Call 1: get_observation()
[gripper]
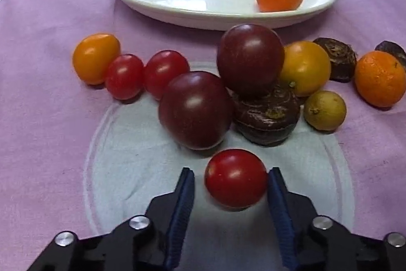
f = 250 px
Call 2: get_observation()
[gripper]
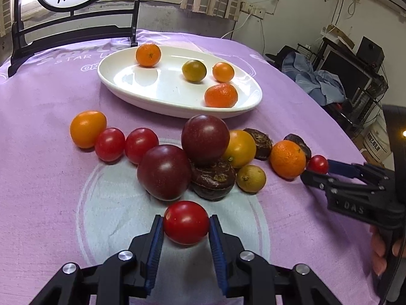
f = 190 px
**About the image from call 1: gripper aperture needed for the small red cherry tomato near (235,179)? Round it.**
3 cm.

